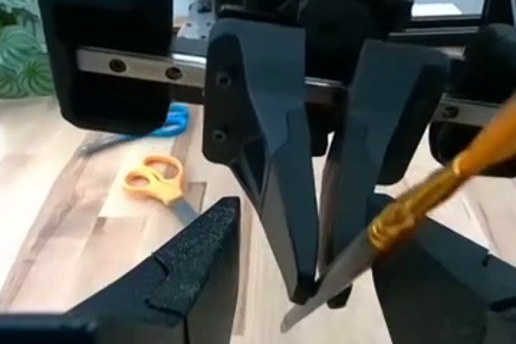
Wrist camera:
Quick one: is the blue scissors seen at column 99, row 143 leftward of the tool tip? Write 1 for yes and 0 for no. 1
Along the direction of approach, how far does the blue scissors seen at column 99, row 143 lie ahead of the tips, in cm? 35.5 cm
